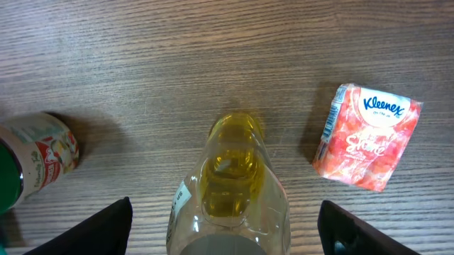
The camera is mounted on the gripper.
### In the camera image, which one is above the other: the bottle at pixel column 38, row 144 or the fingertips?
the bottle at pixel column 38, row 144

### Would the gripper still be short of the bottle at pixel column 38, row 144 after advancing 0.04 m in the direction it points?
yes

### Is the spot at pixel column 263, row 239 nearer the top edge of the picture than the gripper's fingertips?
no

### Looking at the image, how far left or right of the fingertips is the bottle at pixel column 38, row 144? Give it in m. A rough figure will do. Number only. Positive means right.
-0.14

